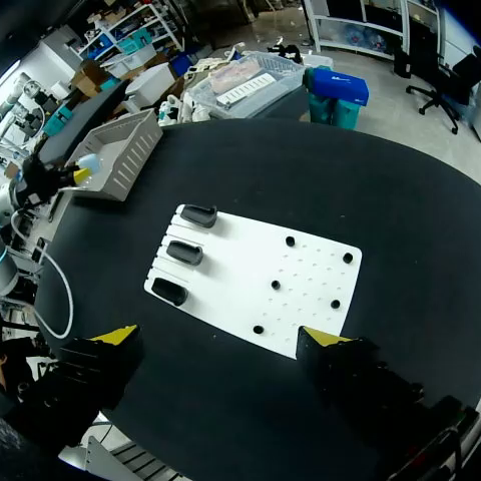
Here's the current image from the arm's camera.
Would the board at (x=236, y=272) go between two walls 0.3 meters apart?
yes
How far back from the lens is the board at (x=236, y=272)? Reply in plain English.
I'd say 0.287 meters.
